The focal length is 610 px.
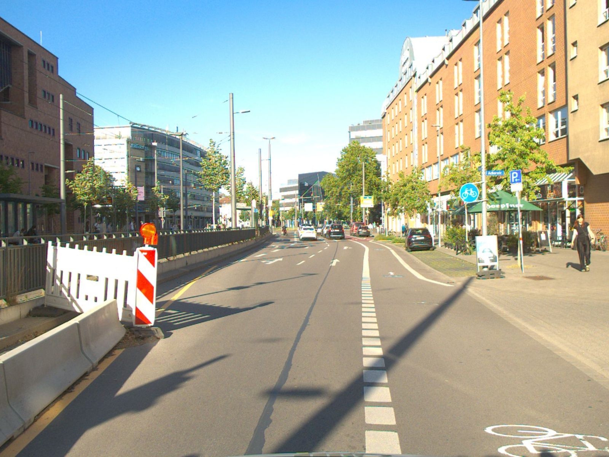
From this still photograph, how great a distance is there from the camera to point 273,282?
18.2 metres

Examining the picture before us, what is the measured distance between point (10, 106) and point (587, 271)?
6249 centimetres

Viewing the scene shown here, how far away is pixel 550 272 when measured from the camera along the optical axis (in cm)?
1985

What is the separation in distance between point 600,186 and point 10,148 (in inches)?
2140

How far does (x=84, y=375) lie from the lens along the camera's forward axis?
619 cm

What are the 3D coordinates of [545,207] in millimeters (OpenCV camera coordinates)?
(16194, -1321, 41118)

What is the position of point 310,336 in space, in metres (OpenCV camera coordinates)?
(0.09, 1.51, 8.99)

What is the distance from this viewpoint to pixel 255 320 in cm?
1037

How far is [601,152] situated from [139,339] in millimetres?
28316

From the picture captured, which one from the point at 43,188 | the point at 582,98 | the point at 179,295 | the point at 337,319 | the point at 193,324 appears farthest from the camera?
the point at 43,188

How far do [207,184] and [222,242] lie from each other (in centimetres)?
380

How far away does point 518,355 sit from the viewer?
25.1ft

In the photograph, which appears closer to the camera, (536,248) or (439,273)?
(439,273)

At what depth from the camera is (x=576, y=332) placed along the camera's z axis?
30.0 feet

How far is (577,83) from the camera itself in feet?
108

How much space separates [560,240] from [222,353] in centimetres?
3395

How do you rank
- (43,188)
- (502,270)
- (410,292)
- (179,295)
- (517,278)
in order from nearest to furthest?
(179,295) < (410,292) < (517,278) < (502,270) < (43,188)

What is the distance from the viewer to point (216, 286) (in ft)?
54.3

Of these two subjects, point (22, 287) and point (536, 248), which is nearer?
point (22, 287)

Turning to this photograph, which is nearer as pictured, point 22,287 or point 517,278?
point 22,287

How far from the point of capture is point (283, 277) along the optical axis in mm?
19930

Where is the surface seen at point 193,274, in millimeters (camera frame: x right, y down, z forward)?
(-3821, 1499, 21197)

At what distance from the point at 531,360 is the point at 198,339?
173 inches
